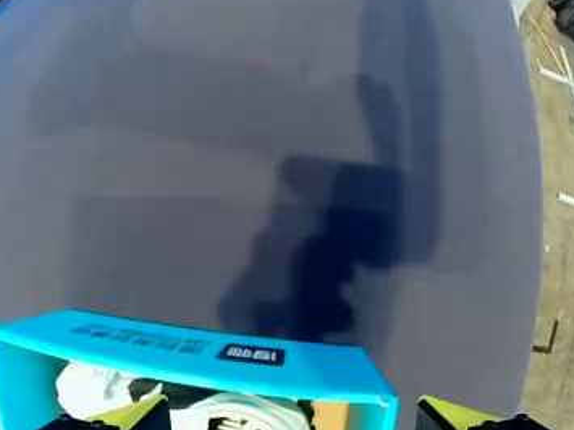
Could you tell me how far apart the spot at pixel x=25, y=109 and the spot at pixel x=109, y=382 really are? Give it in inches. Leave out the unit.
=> 17.2
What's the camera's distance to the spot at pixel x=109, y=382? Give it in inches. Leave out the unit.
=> 10.7
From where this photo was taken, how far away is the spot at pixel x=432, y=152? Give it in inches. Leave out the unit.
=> 14.5
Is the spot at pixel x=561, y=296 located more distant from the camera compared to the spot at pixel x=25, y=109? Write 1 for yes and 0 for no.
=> 1
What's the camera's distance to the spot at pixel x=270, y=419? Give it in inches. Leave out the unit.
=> 9.9
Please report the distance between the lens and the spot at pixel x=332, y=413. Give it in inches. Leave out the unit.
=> 12.8
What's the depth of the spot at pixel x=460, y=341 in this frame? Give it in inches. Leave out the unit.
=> 13.2
